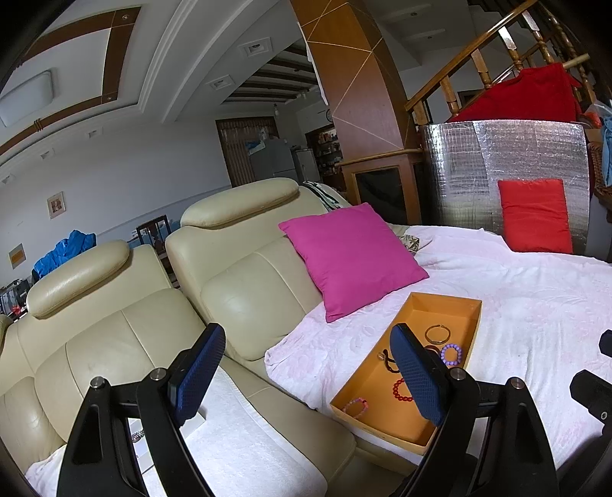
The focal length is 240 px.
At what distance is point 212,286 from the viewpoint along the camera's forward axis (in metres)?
0.68

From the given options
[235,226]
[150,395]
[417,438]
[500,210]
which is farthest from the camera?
[500,210]

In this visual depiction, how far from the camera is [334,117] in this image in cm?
114.3

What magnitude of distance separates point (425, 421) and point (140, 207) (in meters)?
4.26

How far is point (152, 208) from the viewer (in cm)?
328.0

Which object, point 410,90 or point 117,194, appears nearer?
point 117,194

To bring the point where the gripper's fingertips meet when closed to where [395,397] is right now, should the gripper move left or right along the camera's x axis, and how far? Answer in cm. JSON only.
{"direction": "right", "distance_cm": 17.3}

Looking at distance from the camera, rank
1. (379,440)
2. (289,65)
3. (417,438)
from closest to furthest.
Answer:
1. (417,438)
2. (379,440)
3. (289,65)

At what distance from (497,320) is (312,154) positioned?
530.2cm

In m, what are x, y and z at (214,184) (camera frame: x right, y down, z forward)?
(-1.727, -1.497, 4.067)

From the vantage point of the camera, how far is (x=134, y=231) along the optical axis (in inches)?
121.44

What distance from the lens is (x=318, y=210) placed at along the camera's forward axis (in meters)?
1.07

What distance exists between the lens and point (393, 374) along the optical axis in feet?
1.40

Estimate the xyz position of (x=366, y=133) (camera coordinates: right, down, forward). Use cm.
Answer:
(31.7, -67.8, 106.9)

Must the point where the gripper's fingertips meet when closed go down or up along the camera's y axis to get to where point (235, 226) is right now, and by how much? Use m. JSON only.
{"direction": "up", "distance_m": 0.167}

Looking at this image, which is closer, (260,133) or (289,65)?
(289,65)

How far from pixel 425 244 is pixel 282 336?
637mm

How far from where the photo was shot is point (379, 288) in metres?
0.69

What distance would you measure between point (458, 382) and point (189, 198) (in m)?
4.40

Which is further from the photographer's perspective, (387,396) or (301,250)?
(301,250)

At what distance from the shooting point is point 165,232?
2156mm

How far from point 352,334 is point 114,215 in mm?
4003

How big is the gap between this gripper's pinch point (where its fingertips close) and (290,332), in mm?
570

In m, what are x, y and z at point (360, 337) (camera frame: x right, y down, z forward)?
(0.142, 0.190, 0.572)

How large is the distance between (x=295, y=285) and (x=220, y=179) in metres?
4.13

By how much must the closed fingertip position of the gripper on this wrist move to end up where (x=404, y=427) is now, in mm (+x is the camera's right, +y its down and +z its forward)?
(173, 253, 180)

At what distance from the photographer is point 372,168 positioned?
113.8 cm
